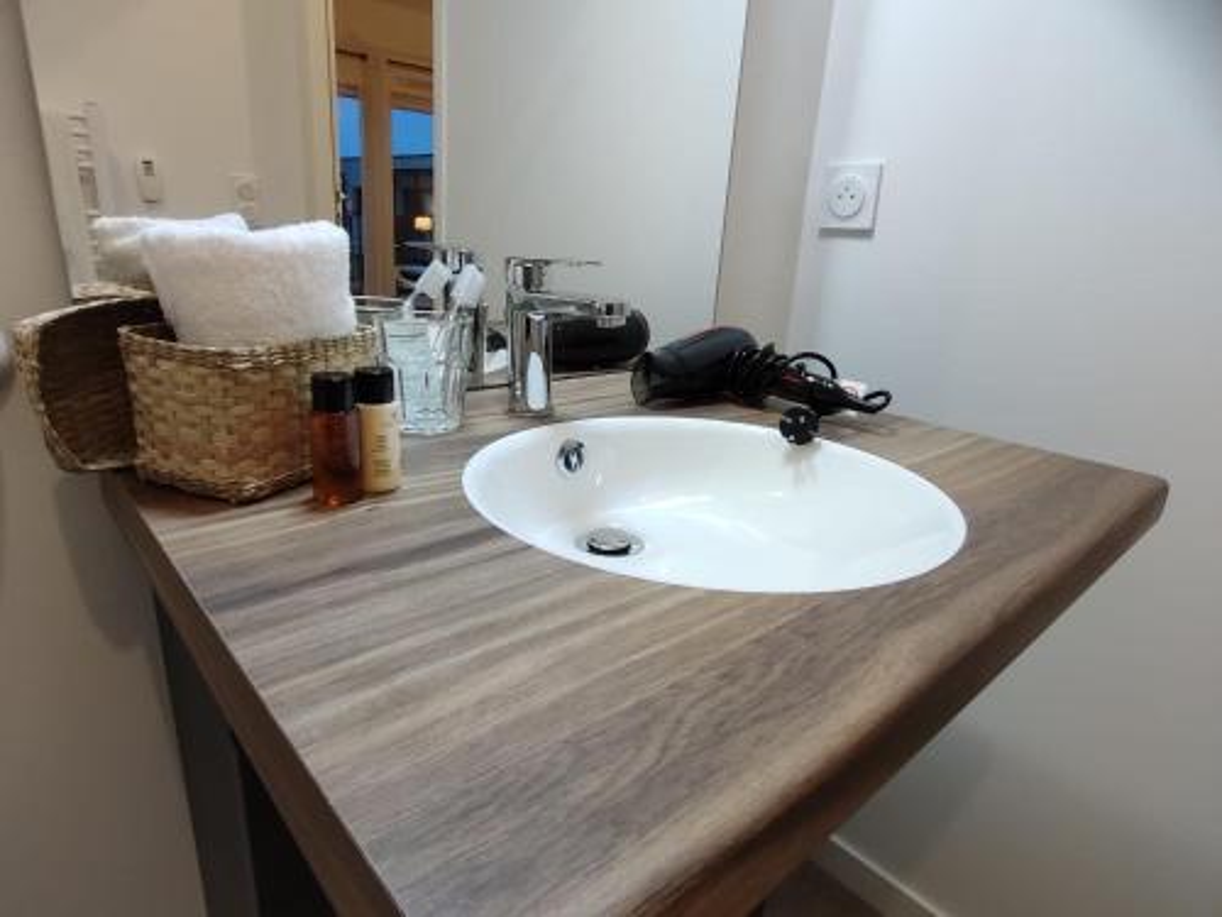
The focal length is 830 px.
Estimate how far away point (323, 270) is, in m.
0.53
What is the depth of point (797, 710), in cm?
36.7
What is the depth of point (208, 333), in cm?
50.7
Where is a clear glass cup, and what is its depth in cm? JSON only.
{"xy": [428, 365], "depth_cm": 68.9}
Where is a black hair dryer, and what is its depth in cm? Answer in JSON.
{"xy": [749, 380], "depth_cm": 83.0}
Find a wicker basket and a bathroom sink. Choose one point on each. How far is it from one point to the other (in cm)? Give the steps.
Wicker basket: at (228, 409), depth ≈ 50.2 cm
Bathroom sink: at (712, 507), depth ≈ 74.2 cm
Difference across the image ≈ 32.9 cm
Depth difference = 74.2 - 50.2 = 24.0 cm
Distance = sqrt(difference across the image^2 + depth difference^2) = sqrt(32.9^2 + 24.0^2) = 40.7 cm
